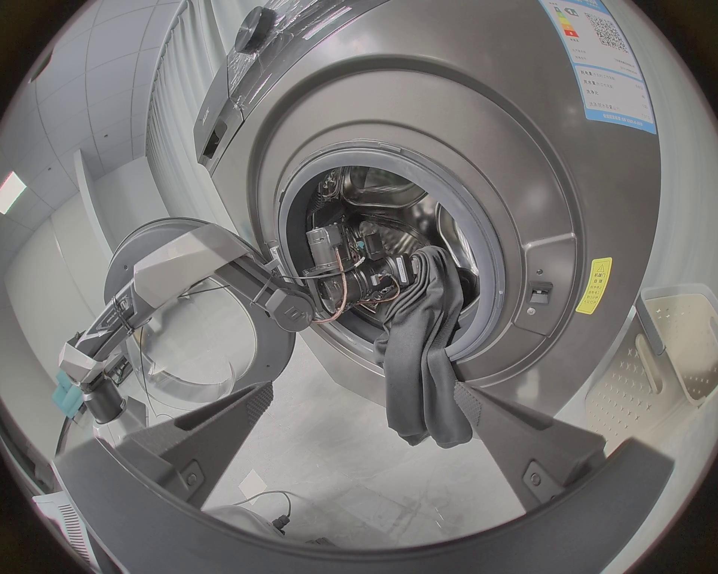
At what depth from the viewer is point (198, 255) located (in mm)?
180

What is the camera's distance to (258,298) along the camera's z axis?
231mm

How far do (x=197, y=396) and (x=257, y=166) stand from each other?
21.12 inches

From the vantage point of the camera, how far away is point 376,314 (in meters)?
0.395

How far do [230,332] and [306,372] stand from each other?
0.486 meters

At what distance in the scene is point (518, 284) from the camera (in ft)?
0.463

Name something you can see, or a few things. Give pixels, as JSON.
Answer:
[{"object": "basket", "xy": [674, 350]}]

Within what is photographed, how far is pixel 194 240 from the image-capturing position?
0.177m

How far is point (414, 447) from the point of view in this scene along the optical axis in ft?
1.328

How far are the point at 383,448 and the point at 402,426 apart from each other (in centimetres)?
21.0

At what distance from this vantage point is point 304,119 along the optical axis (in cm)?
15.2

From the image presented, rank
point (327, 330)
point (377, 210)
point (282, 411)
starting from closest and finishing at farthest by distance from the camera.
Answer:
point (327, 330) < point (377, 210) < point (282, 411)

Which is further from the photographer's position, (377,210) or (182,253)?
(377,210)

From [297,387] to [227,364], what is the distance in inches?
15.50

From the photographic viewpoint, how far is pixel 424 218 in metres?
0.421

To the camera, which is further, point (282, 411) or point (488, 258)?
point (282, 411)

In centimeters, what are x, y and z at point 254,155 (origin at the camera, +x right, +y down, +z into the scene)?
(-14.1, -17.5, 21.0)

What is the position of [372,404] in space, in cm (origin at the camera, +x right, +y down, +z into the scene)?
(4.1, 37.0, 55.2)
